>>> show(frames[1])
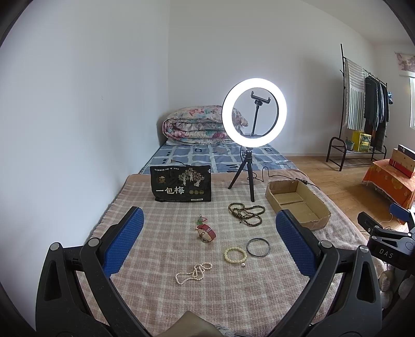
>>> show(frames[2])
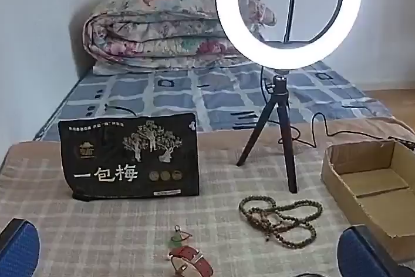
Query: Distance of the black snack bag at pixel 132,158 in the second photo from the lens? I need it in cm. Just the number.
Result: 61.3
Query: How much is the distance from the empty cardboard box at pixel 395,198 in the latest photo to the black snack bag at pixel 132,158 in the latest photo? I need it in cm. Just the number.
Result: 47.0
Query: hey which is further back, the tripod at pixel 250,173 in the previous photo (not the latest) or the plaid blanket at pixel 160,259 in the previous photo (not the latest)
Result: tripod
